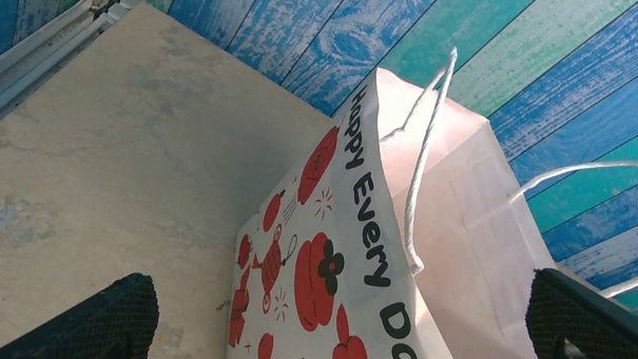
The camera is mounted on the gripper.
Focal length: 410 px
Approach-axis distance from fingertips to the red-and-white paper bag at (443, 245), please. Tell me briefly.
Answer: About 193 mm, forward only.
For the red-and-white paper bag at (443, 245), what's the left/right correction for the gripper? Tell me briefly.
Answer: 83 mm to the right or so.
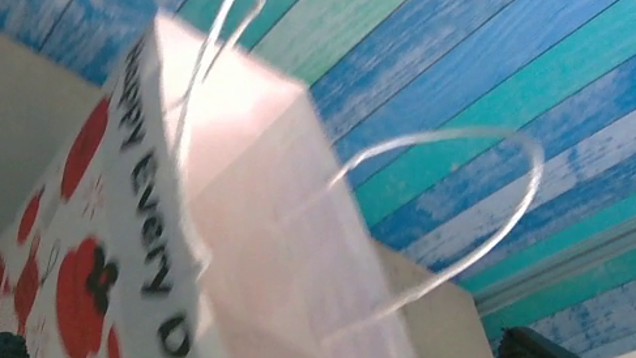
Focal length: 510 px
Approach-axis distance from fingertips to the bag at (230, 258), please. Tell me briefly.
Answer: About 217 mm, forward only.
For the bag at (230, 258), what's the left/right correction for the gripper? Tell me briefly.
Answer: 21 mm to the left or so.
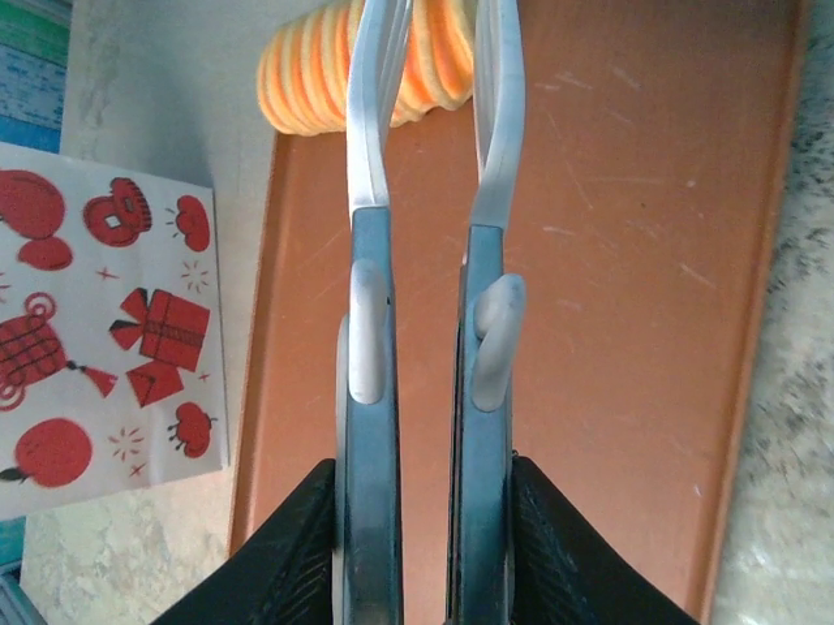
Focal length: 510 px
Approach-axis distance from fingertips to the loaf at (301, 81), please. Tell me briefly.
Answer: About 220 mm, forward only.
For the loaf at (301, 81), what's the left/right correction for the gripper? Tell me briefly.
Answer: 65 mm to the left or so.
